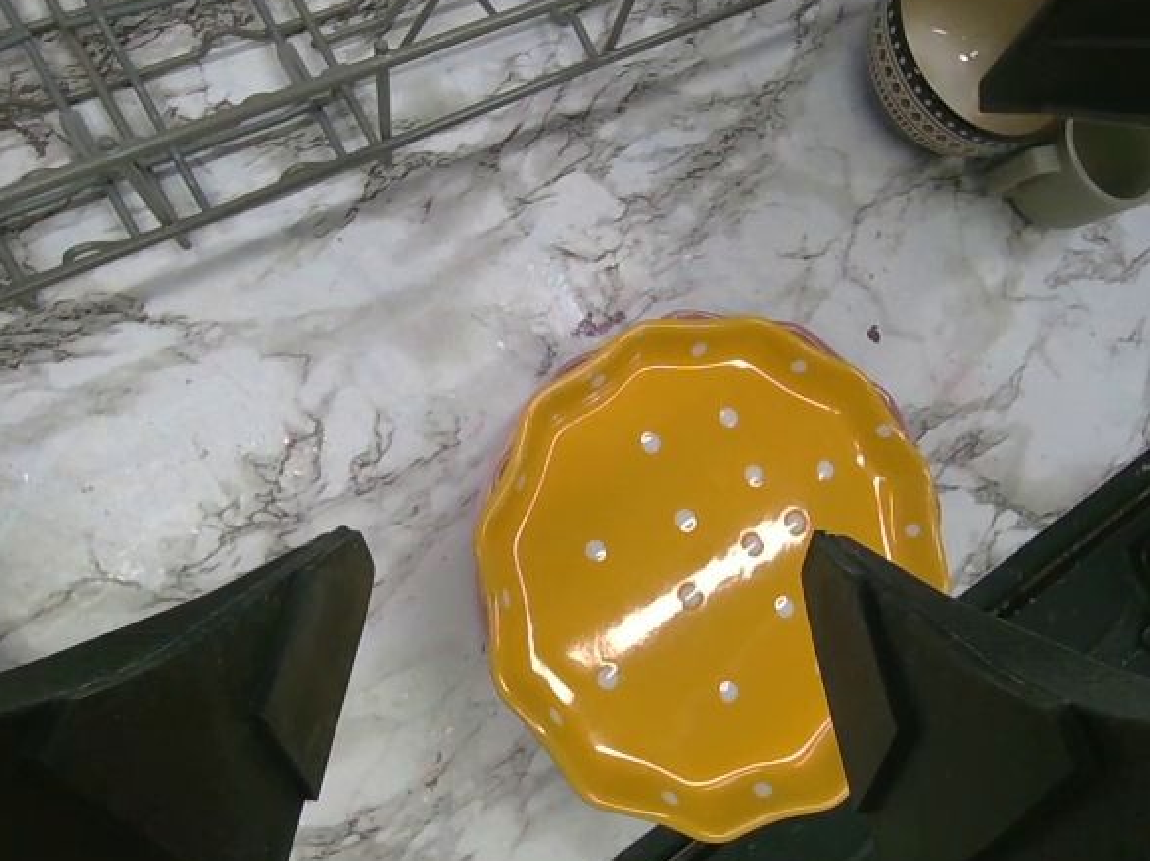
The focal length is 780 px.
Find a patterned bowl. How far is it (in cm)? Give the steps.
Location: (668, 479)
Endpoints: (591, 800), (811, 334)
Size in pixels = √((811 − 591)² + (800 − 334)²) = 515 px
Real size ≈ 19.7 cm
Distance from the camera = focal length × real size / size in pixels = 780 × 19.7 / 515 = 29.8 cm
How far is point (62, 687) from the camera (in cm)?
7.6
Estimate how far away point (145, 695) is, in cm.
8.1
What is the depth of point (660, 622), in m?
0.297
